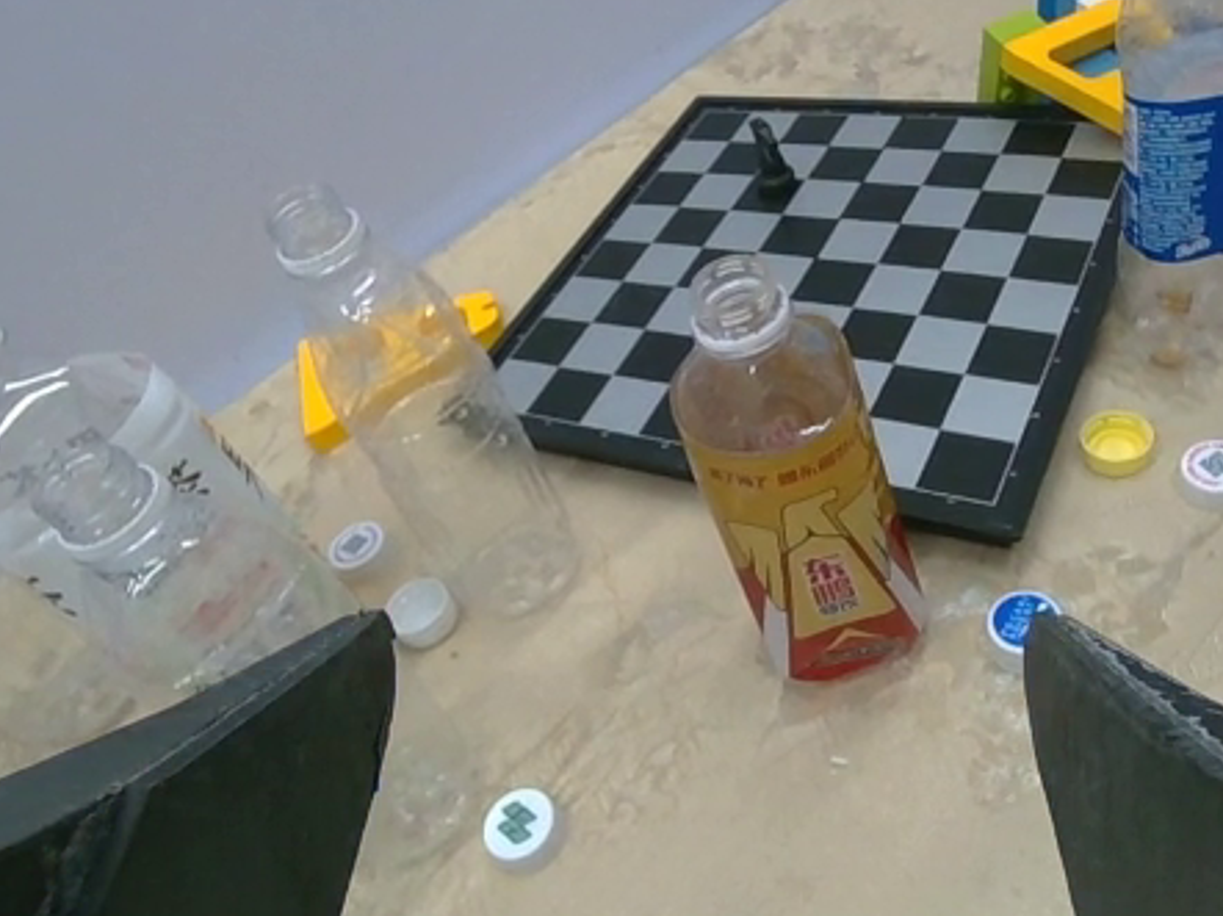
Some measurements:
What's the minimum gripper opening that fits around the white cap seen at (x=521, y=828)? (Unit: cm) 3 centimetres, roughly.
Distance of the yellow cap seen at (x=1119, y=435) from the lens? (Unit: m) The camera is 0.48 metres from the yellow cap seen at (x=1119, y=435).
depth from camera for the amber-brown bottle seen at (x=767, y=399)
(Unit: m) Its depth is about 0.33 metres.
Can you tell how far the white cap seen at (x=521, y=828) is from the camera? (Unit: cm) 41 centimetres, roughly.
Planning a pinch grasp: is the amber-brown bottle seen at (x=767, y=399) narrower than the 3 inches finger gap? Yes
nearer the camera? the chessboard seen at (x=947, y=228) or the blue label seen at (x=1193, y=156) Looks like the blue label.
